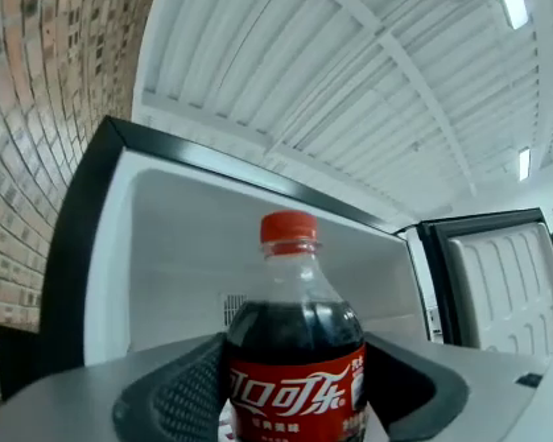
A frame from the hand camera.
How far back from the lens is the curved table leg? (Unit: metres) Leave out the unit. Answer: not found
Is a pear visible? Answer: no
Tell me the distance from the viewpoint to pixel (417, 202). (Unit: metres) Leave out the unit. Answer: 3.38
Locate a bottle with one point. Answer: (300, 393)
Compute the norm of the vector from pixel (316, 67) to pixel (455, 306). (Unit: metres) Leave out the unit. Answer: 1.79
